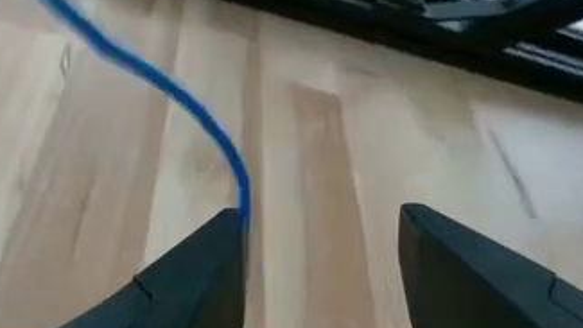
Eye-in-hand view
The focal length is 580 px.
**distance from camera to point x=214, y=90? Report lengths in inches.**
10.7 inches

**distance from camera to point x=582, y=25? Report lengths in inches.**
18.0 inches

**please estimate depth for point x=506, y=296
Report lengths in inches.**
2.8 inches

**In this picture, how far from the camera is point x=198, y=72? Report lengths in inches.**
10.9 inches

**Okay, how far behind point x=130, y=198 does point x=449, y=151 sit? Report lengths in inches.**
3.7 inches

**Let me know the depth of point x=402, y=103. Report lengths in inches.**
12.6 inches

